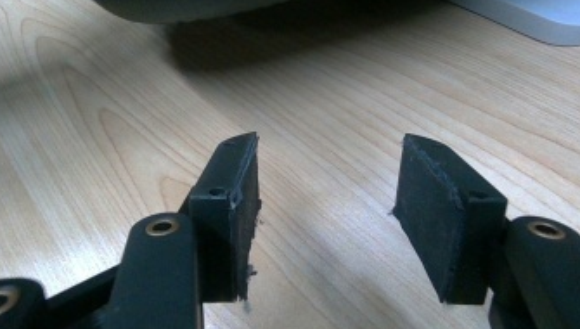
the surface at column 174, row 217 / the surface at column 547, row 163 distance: 149mm
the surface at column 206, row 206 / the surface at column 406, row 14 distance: 187mm
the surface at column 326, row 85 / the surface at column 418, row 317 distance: 111mm
